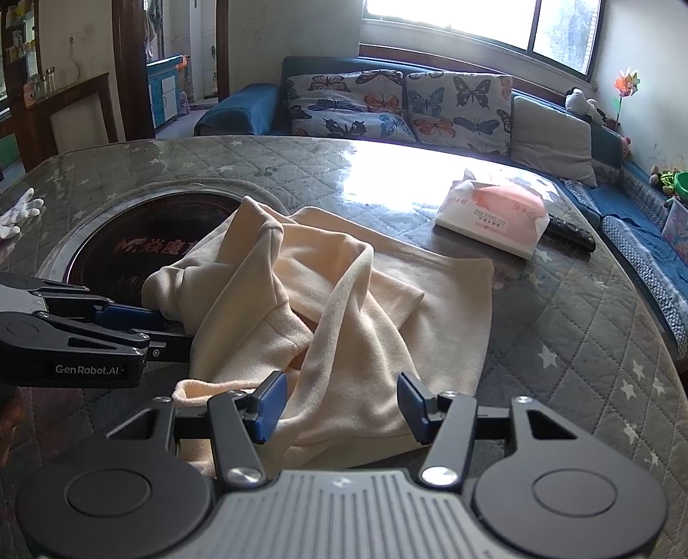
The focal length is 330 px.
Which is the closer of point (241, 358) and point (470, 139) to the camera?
point (241, 358)

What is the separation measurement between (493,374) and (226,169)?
433 millimetres

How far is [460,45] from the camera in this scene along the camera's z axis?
2044 millimetres

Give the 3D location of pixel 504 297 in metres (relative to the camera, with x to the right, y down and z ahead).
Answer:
(0.155, 0.016, 0.296)

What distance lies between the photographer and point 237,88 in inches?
69.45

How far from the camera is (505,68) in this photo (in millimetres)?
2104

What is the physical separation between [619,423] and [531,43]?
305.9 centimetres

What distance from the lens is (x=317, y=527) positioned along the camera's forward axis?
44 millimetres

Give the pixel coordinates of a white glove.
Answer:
[16, 213]

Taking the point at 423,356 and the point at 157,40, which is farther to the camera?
the point at 157,40

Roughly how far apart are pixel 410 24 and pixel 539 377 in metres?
2.719

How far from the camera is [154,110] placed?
2.436 metres

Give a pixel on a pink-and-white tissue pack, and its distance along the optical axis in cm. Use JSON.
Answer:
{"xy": [494, 216], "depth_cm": 33.8}

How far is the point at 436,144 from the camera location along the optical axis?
1609 mm

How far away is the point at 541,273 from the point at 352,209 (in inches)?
9.15

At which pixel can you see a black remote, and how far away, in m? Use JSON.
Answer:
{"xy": [571, 231], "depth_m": 0.384}

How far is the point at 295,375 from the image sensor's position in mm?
193

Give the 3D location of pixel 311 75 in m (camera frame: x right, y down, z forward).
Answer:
(-0.177, -1.110, 1.568)

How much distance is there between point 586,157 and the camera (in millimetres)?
1600

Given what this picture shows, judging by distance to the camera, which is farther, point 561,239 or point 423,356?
point 561,239
